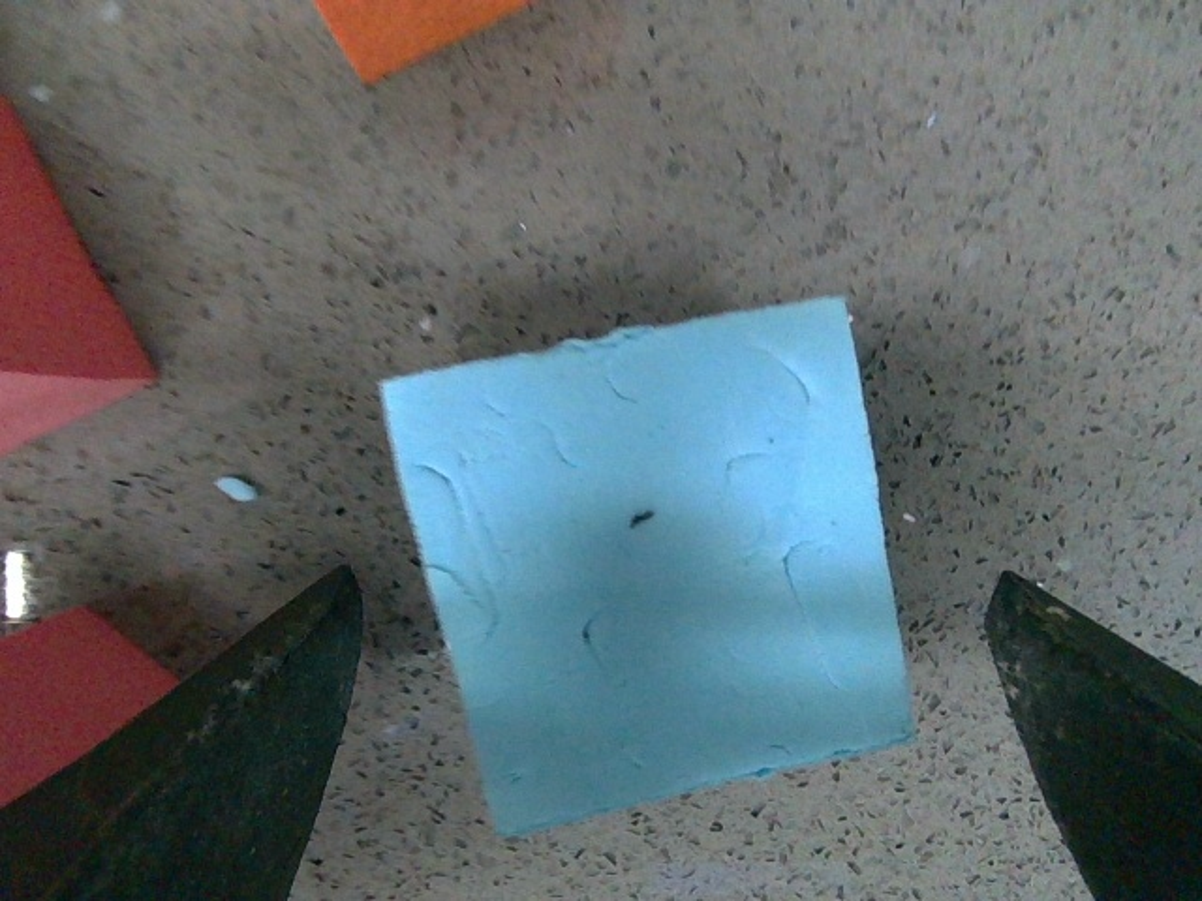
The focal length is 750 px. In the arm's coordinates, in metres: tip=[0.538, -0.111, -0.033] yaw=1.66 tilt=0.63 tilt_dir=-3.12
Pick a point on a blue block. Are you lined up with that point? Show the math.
Blue block: pixel (648, 552)
Where the gripper would land if lowered straight down: (675, 597)
Offset right in the image ≈ -0.006 m
Offset up in the image ≈ 0.006 m
Image right, in the arm's axes = (cos(yaw), sin(yaw)) = (cos(1.66), sin(1.66)) = (-0.089, 0.996)
Image up, in the arm's axes = (-sin(yaw), cos(yaw)) = (-0.996, -0.089)
Move = offset right * image right + offset up * image up = -0.006 * (-0.089, 0.996) + 0.006 * (-0.996, -0.089) = (-0.005, -0.007) m
Goal = tip + move = (0.538, -0.111) + (-0.005, -0.007) = (0.533, -0.118) m
Length of the move = sqrt((-0.005)^2 + (-0.007)^2) = 0.009 m
Lined up (within 0.02 m)? 0.009 < 0.02, so yes
